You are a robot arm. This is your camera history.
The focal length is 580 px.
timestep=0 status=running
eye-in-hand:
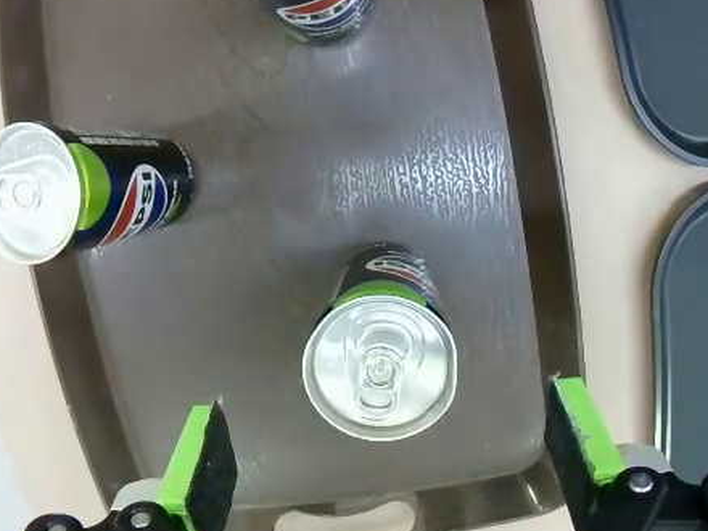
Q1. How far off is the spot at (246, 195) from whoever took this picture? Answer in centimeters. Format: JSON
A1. {"estimate_cm": 30}

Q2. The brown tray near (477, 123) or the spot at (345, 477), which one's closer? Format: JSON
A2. {"estimate": "brown tray near (477, 123)"}

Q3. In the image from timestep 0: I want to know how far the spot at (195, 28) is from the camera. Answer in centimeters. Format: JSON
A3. {"estimate_cm": 28}

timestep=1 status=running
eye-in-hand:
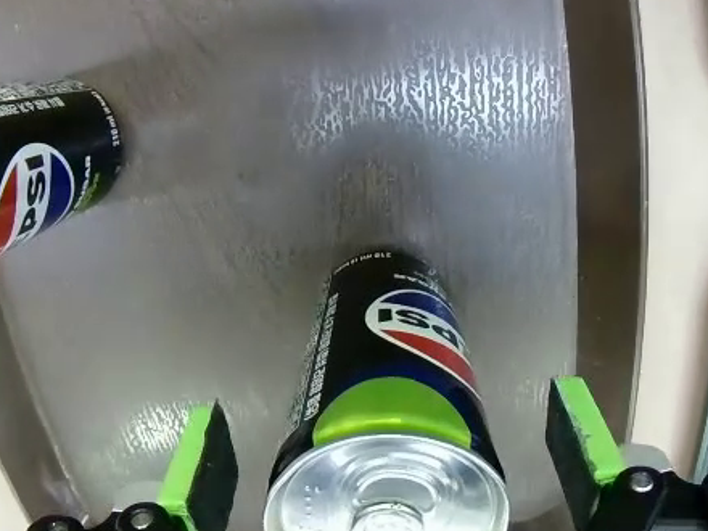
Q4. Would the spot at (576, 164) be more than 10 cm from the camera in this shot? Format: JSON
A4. {"estimate": true}

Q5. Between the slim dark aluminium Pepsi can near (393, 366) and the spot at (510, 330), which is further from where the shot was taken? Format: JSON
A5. {"estimate": "spot at (510, 330)"}

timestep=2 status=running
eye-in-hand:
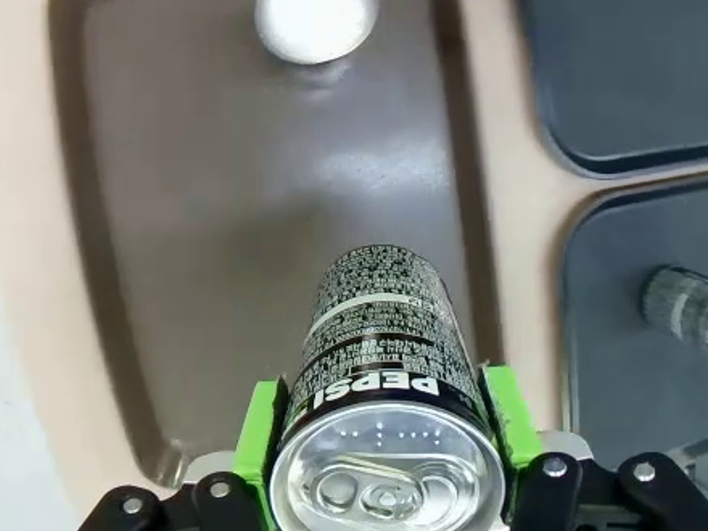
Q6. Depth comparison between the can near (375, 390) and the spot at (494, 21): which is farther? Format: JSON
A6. {"estimate": "spot at (494, 21)"}

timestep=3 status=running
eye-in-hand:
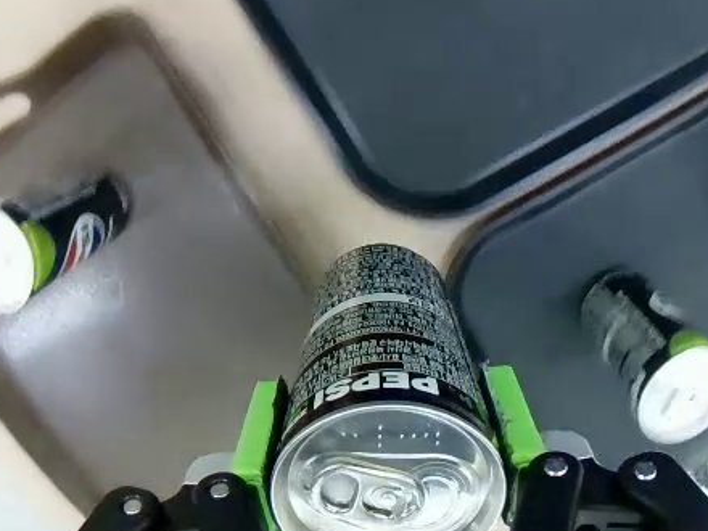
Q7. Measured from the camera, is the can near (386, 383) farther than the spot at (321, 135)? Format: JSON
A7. {"estimate": false}

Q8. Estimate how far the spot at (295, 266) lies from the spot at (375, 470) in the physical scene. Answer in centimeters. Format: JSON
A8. {"estimate_cm": 25}

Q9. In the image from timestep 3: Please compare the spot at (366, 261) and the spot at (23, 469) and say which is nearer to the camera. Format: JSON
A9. {"estimate": "spot at (366, 261)"}

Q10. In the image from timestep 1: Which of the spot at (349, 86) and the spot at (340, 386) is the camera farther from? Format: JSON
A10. {"estimate": "spot at (349, 86)"}

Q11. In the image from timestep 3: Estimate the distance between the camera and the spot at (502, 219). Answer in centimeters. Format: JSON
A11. {"estimate_cm": 33}

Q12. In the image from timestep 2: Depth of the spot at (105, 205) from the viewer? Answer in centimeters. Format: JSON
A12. {"estimate_cm": 39}

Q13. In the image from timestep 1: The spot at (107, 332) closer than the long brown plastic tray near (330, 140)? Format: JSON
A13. {"estimate": false}

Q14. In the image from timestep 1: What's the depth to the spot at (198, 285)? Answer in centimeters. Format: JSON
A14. {"estimate_cm": 22}

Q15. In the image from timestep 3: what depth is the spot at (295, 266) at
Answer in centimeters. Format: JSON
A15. {"estimate_cm": 35}

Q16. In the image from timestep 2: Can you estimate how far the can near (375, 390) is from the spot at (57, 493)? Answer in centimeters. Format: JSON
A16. {"estimate_cm": 46}

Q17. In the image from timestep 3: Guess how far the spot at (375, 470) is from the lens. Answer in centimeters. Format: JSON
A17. {"estimate_cm": 11}

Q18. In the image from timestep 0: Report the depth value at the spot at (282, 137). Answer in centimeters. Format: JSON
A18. {"estimate_cm": 29}

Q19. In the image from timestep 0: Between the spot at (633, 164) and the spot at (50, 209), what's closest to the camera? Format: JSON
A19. {"estimate": "spot at (50, 209)"}

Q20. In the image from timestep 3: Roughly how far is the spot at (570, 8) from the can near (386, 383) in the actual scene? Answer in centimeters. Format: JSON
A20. {"estimate_cm": 27}

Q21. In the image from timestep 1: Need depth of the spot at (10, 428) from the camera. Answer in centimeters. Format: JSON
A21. {"estimate_cm": 24}

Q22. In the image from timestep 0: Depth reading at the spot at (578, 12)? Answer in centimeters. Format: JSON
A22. {"estimate_cm": 27}

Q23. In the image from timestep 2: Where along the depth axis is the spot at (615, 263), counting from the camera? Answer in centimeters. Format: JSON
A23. {"estimate_cm": 42}

